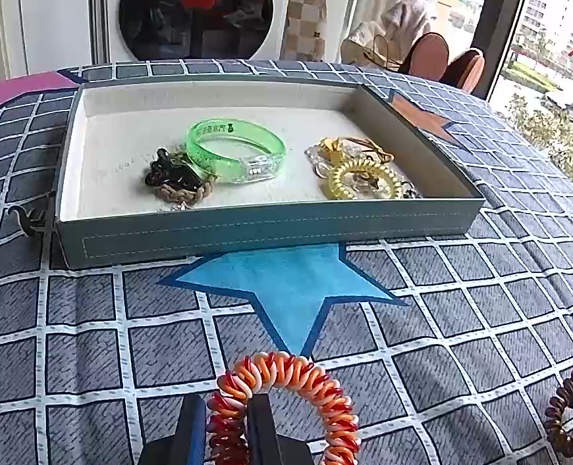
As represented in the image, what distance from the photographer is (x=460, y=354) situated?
215 mm

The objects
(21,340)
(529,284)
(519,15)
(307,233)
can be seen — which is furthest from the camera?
(519,15)

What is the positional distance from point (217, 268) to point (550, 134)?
5271mm

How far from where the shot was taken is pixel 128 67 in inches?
17.90

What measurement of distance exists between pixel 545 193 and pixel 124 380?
48.8 cm

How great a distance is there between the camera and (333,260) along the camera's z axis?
0.820ft

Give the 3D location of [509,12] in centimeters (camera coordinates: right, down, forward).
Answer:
(70.4, -70.4, 98.9)

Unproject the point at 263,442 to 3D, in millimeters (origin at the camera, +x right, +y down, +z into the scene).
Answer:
(-4, 48, 85)

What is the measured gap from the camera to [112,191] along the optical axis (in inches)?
10.25

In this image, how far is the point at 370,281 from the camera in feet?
0.80

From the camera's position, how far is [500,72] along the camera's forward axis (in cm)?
113.5

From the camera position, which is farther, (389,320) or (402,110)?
(402,110)

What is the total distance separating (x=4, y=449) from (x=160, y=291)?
0.11 m

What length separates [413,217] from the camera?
0.27 m

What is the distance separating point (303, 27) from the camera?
1.38 meters

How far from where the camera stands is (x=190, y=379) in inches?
6.75

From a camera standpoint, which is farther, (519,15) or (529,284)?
(519,15)

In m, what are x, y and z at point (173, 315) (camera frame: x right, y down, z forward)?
(-0.057, 0.041, 0.196)

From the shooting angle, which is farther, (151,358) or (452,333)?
(452,333)

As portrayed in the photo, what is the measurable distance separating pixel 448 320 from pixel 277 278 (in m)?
0.11

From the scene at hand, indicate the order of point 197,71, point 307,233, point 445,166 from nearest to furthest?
point 307,233, point 445,166, point 197,71

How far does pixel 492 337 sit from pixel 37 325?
264mm

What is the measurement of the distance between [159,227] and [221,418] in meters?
0.12
